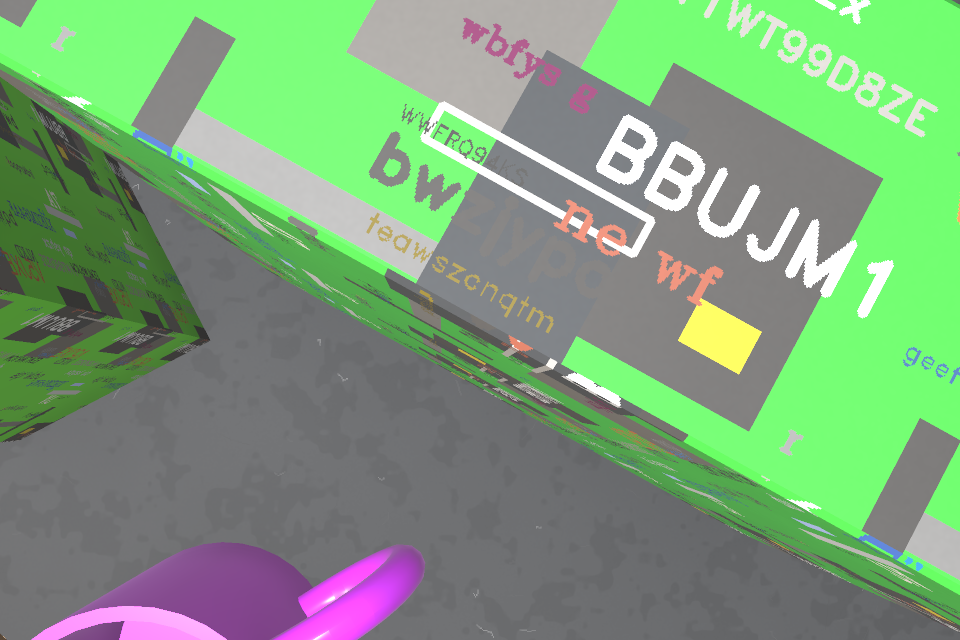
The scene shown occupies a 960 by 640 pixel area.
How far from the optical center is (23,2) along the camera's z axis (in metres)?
0.11

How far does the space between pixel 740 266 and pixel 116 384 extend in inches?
10.09

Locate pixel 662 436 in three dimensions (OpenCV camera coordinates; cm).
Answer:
(1.9, 1.2, 12.3)

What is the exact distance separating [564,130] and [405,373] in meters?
0.24

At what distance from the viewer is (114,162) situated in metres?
0.34

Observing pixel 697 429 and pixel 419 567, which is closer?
pixel 697 429

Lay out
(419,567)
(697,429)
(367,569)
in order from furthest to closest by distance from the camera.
(367,569)
(419,567)
(697,429)

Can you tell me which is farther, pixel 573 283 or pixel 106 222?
pixel 106 222

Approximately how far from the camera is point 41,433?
343mm

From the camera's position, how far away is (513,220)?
4.51 inches

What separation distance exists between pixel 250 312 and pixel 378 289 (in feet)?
0.70

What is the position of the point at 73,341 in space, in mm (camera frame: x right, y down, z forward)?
(-86, 5, 247)

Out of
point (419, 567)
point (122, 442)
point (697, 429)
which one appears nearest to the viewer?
point (697, 429)

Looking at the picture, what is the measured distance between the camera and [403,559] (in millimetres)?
275

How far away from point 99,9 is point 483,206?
0.140ft

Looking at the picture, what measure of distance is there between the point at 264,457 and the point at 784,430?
251 mm

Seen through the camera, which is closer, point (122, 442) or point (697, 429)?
point (697, 429)

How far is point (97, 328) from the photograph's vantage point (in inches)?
9.71

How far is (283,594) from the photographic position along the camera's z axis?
0.31 m

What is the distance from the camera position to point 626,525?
347 mm

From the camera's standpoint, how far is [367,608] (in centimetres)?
25.7

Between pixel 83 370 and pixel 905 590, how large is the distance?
0.20 metres

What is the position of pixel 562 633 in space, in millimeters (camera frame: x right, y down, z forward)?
(24, 93, 344)
